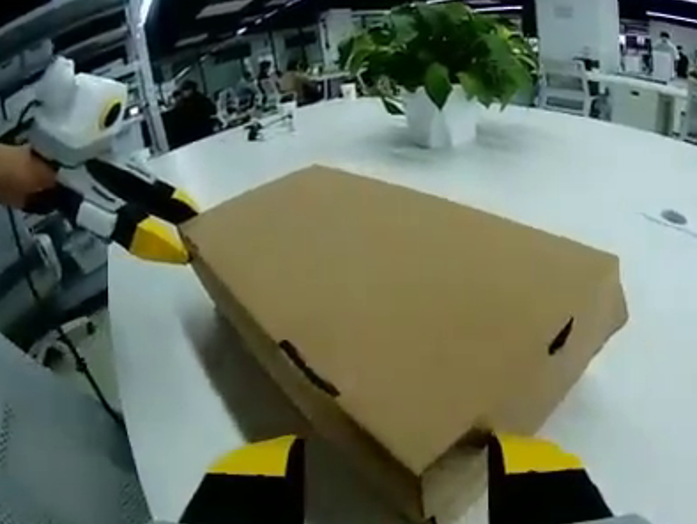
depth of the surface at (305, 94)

approximately 5.384 metres

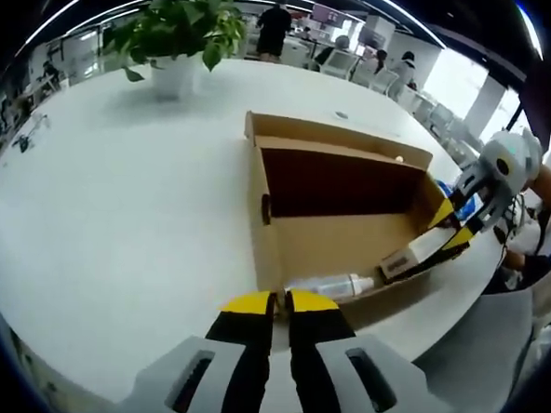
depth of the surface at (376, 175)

approximately 0.251 metres

